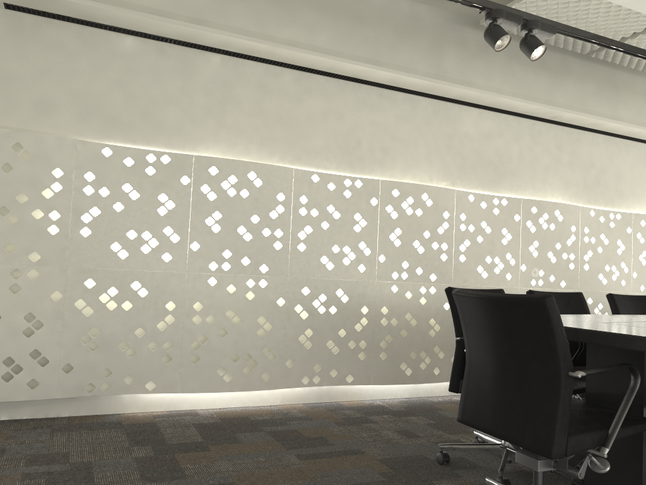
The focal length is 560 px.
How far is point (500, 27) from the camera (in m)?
2.60
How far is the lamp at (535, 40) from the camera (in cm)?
275.3
